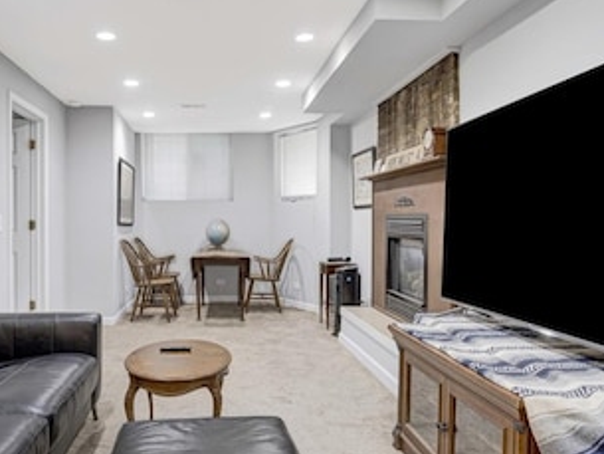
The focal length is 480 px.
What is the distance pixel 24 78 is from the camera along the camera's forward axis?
3781 millimetres

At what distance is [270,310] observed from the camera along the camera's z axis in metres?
6.18

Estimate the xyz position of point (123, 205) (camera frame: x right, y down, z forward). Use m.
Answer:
(-2.16, -0.26, 5.54)

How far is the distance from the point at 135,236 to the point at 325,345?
317cm

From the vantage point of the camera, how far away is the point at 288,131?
6.55m

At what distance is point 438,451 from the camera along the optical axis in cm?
213

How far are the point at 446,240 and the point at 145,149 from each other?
16.4 ft

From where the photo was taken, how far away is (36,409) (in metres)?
1.74

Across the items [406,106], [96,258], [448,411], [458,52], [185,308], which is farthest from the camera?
[185,308]

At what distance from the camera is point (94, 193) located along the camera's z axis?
4947mm

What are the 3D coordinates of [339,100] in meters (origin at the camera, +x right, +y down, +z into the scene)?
(0.31, -1.18, 4.58)

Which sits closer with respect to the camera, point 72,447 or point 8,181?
point 72,447

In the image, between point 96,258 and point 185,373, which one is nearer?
point 185,373

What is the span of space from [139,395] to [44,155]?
258 cm

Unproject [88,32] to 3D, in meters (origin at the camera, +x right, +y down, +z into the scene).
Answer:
(-1.44, -1.29, 3.04)

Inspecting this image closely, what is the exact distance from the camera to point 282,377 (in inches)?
140

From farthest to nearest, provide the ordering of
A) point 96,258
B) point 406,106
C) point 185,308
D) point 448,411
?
1. point 185,308
2. point 96,258
3. point 406,106
4. point 448,411

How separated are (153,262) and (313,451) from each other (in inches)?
162

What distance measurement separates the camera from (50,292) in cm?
435

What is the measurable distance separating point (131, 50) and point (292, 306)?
397 centimetres

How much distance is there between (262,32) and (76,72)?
175 centimetres

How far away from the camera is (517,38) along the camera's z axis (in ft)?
8.81

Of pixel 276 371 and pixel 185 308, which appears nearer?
pixel 276 371
